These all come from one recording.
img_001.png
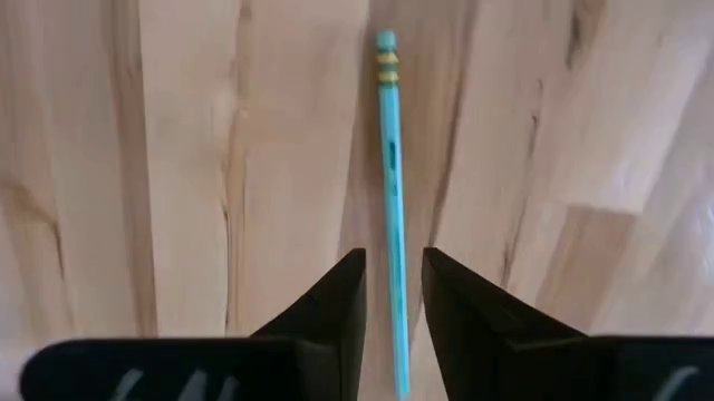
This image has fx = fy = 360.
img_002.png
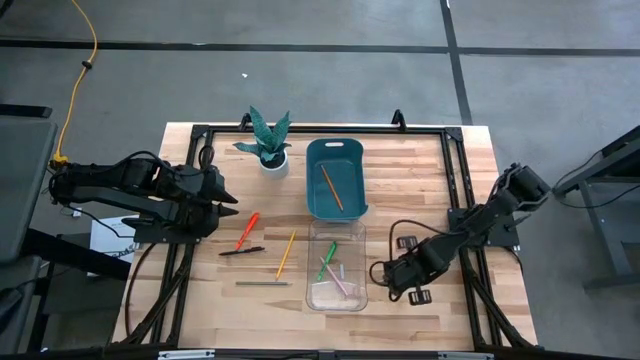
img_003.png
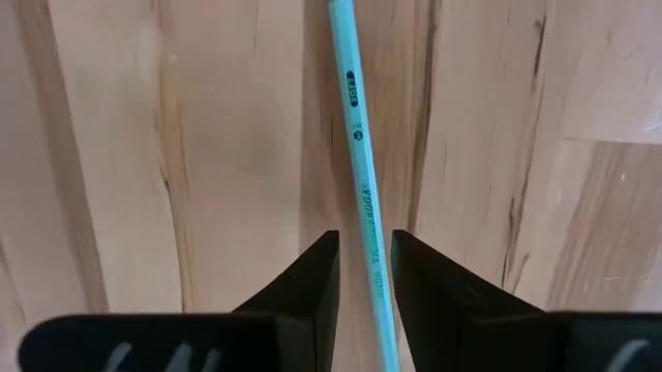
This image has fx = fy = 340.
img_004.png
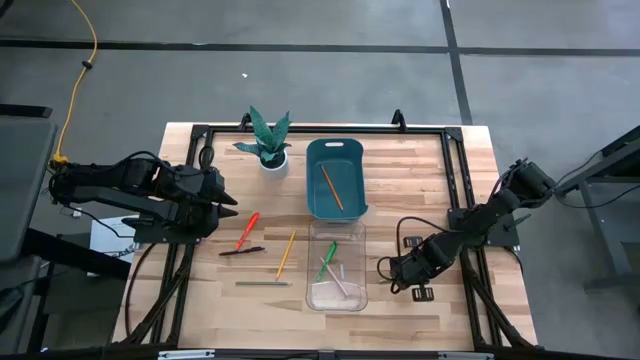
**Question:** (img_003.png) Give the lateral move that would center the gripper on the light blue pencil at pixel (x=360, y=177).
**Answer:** Left: 3 millimetres

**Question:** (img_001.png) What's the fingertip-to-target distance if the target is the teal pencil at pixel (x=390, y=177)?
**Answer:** 57 millimetres

